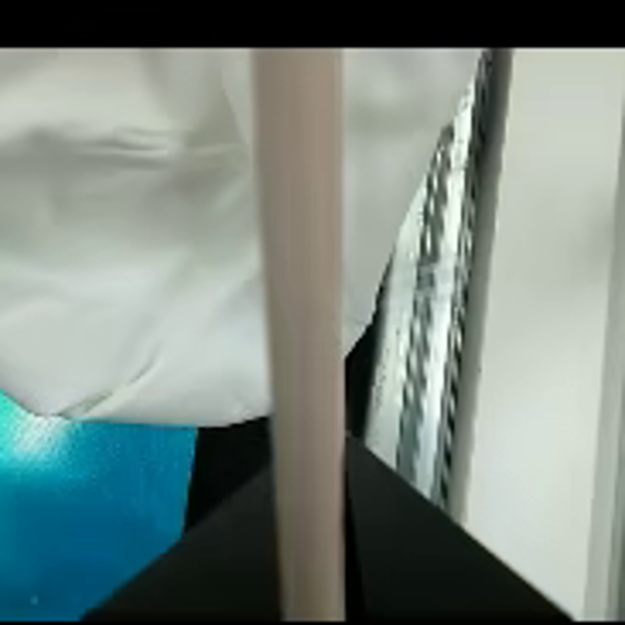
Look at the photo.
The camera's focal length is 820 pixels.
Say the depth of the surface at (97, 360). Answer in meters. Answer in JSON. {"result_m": 0.265}
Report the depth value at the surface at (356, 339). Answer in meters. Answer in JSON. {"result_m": 0.310}
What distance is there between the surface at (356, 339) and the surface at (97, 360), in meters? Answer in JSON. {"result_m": 0.098}
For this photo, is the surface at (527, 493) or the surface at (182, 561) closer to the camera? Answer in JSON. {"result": "surface at (182, 561)"}
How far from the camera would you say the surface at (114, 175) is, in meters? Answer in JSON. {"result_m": 0.258}
